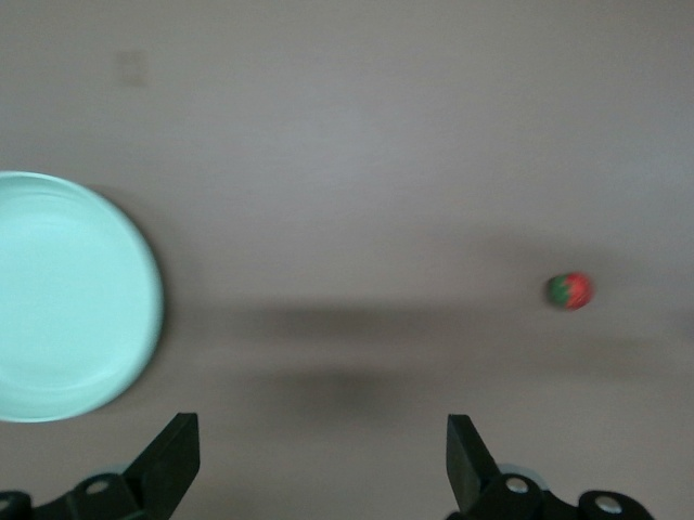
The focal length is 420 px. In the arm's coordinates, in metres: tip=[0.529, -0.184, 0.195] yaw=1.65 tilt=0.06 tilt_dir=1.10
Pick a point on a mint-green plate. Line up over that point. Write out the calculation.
Mint-green plate: at (64, 336)
Going straight down, the gripper lands at: (325, 308)
Gap right in the image ≈ -0.220 m
Gap up in the image ≈ -0.017 m
Image right, in the arm's axes = (cos(yaw), sin(yaw)) = (cos(1.65), sin(1.65)) = (-0.079, 0.997)
Image up, in the arm's axes = (-sin(yaw), cos(yaw)) = (-0.997, -0.079)
Move = gap right × image right + gap up × image up = -0.220 × (-0.079, 0.997) + (-0.017) × (-0.997, -0.079) = (0.034, -0.218) m
Target = tip + move = (0.529, -0.184) + (0.034, -0.218) = (0.563, -0.402) m
Length of the move = √(0.034² + (-0.218)²) = 0.221 m
Lined up already (within 0.02 m)? 0.221 ≥ 0.02, so no
